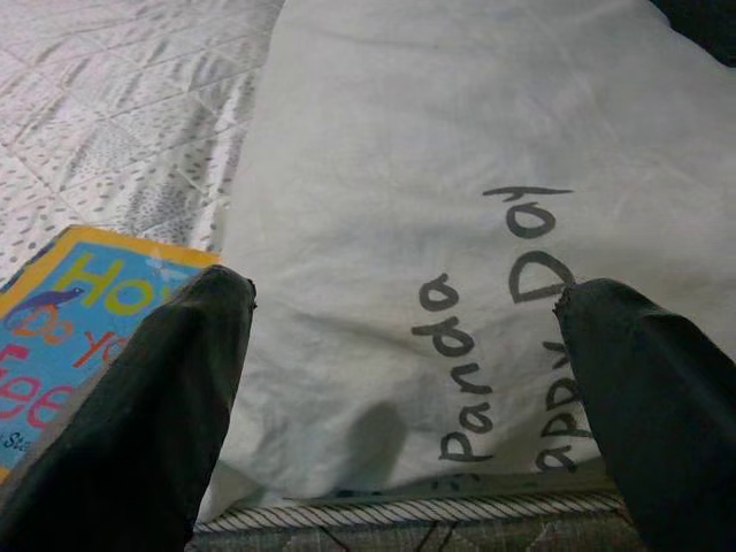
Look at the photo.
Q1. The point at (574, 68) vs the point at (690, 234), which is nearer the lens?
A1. the point at (690, 234)

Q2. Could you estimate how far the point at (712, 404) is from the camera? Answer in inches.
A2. approximately 2.4 inches

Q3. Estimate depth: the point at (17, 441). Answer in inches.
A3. approximately 10.5 inches

